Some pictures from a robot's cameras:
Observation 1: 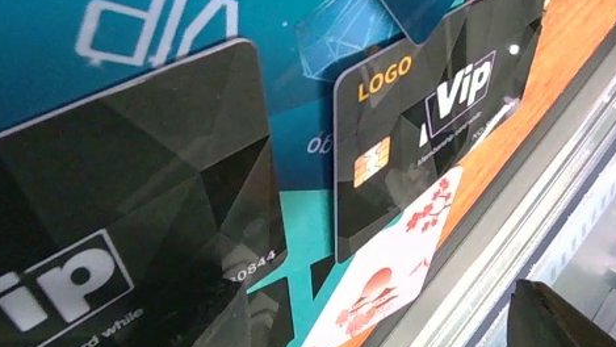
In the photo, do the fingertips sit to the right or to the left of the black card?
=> Right.
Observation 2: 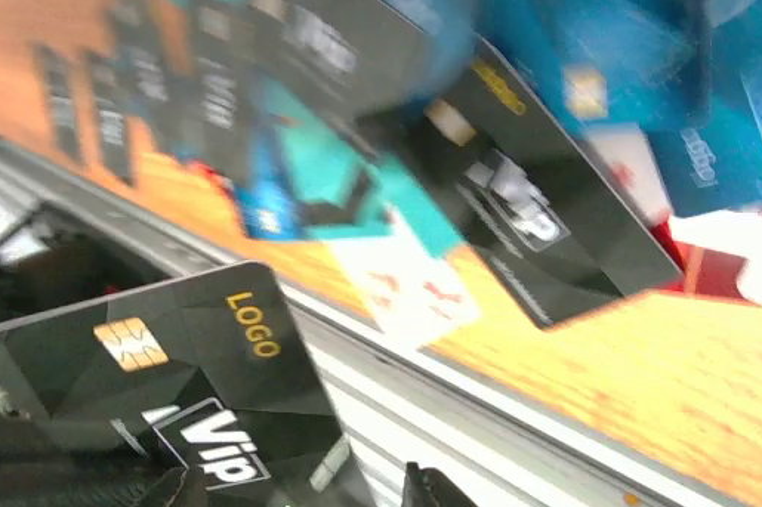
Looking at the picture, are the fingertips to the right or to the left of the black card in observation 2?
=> Right.
